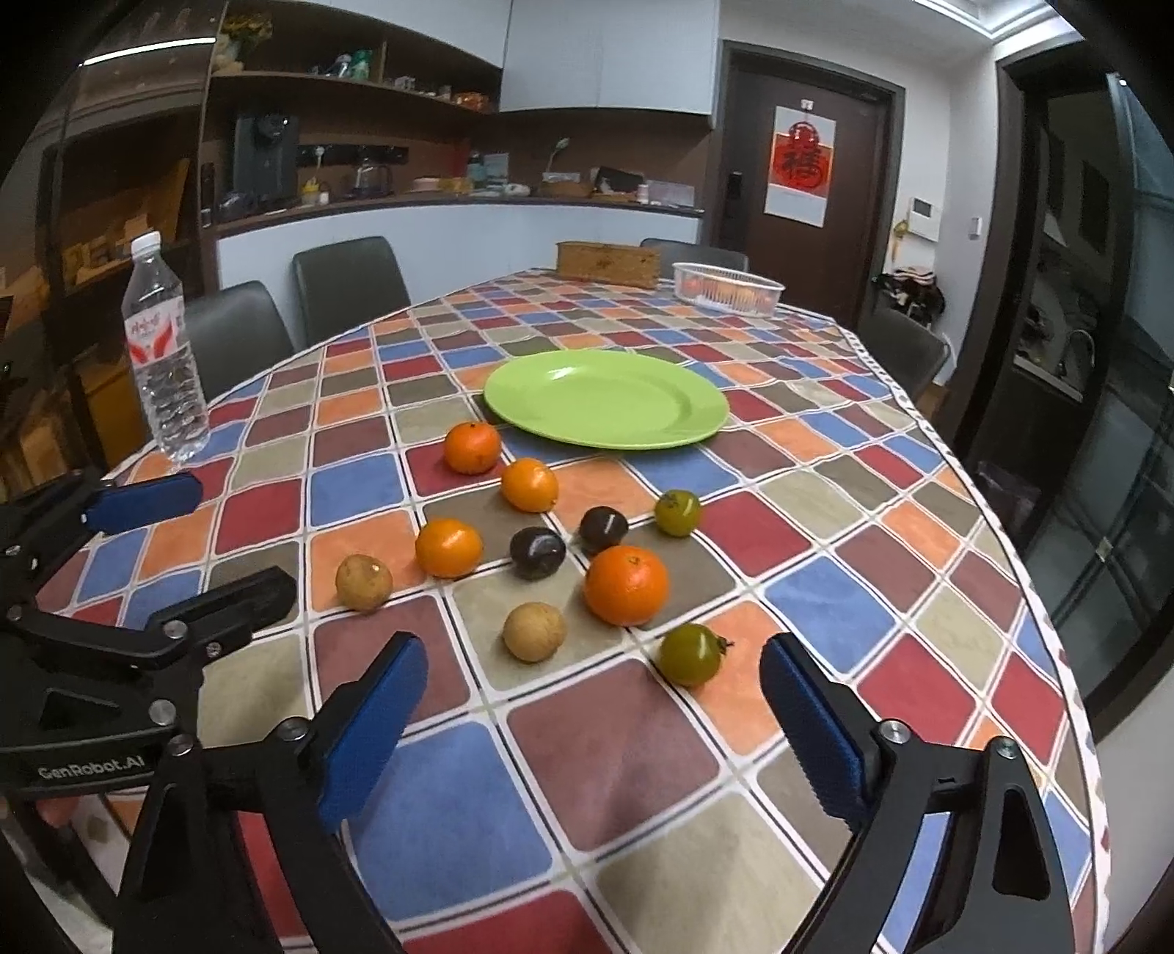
The vertical direction in the picture that takes the largest to the wicker box at (607, 263) is up.
the largest is the destination; in depth from the camera, the wicker box at (607, 263) goes closer
The answer for where the empty green plate at (607, 397) is vertically in the image relative to the largest is up.
Distance to the camera of the wicker box at (607, 263), compared with the empty green plate at (607, 397): farther.
